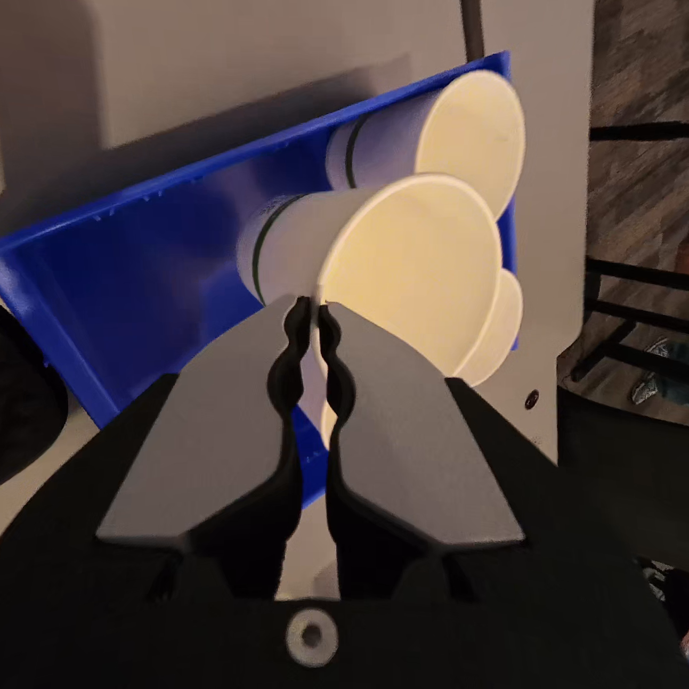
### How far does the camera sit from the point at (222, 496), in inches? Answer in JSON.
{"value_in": 2.6}

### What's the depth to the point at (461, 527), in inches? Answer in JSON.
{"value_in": 2.6}

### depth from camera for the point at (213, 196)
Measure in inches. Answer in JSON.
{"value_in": 10.9}

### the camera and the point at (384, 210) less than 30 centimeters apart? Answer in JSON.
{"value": true}

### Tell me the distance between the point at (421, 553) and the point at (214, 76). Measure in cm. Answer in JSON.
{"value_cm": 28.7}

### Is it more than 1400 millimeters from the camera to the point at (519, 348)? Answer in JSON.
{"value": false}

